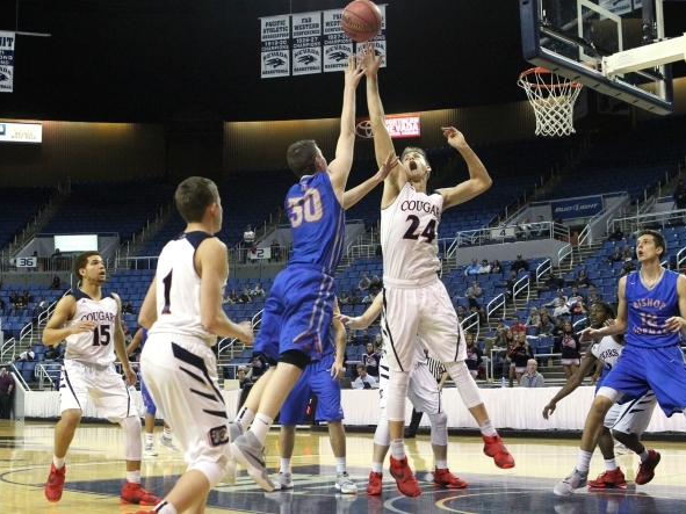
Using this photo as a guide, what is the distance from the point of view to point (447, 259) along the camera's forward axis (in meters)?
29.7

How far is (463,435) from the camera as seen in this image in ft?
57.8

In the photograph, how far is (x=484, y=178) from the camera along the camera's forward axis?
7642 mm

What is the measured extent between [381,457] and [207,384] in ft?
11.3

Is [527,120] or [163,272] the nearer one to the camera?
[163,272]

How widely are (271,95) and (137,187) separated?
8053 millimetres

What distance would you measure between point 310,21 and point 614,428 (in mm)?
19320

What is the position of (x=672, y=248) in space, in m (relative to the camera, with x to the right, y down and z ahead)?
(8.48, -0.21, 23.31)

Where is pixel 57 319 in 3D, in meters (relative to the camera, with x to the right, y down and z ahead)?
(-2.51, 0.55, 7.97)

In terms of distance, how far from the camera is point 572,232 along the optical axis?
30173 mm

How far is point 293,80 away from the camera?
34.8 m

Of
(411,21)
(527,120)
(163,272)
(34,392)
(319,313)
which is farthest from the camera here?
(527,120)

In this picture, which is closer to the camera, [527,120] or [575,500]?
[575,500]

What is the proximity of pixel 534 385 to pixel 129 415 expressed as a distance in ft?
36.3

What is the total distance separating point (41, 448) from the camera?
14642mm

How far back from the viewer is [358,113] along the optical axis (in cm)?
3850

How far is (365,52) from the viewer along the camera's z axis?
7105mm

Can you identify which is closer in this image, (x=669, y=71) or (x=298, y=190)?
(x=298, y=190)

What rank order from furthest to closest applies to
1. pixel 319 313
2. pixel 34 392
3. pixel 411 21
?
pixel 411 21 → pixel 34 392 → pixel 319 313

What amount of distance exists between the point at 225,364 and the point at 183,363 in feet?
64.0

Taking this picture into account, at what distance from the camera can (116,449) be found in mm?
14491

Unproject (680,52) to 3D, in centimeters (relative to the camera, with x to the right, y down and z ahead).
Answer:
(359, -217, 962)

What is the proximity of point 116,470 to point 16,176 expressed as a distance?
107ft
